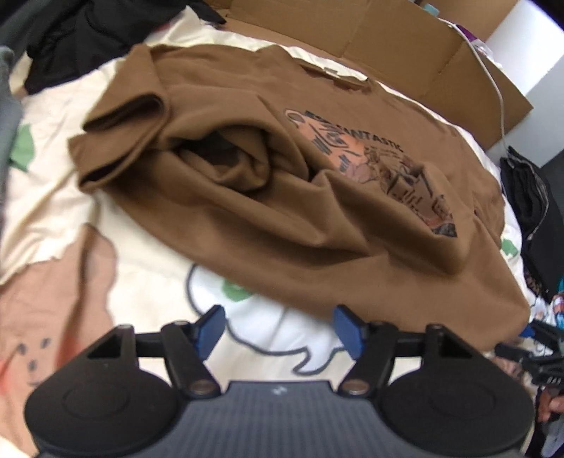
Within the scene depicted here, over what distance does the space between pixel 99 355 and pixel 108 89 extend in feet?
0.739

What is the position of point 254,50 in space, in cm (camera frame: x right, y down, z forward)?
(-4.2, -31.0, 33.1)

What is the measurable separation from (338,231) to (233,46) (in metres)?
0.319

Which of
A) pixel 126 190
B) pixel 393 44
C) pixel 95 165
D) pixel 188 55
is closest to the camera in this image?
pixel 95 165

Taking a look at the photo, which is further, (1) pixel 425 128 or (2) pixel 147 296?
(1) pixel 425 128

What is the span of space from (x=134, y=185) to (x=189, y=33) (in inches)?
11.34

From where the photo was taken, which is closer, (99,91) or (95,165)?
(95,165)

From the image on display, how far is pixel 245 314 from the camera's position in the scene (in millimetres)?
184

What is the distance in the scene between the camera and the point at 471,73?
1.073ft

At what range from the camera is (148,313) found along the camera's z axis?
16.6cm

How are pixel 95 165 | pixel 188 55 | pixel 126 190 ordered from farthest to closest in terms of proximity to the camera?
pixel 188 55, pixel 126 190, pixel 95 165

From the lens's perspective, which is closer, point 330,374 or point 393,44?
point 330,374

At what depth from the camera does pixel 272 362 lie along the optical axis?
0.570 feet

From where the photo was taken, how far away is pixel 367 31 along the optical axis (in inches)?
14.26

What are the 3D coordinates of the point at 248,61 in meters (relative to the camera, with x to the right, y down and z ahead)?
(-0.046, -0.263, 0.306)

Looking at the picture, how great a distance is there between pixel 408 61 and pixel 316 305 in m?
0.510

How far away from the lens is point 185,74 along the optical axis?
0.800 feet

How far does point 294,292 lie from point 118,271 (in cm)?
13.3

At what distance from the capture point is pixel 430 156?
326 millimetres

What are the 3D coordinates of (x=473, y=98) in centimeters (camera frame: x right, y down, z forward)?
(40.5, -30.7, 37.2)

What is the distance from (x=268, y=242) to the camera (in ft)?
0.664

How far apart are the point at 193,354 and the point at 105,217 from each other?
16.7 centimetres

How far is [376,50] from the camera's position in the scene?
15.33 inches
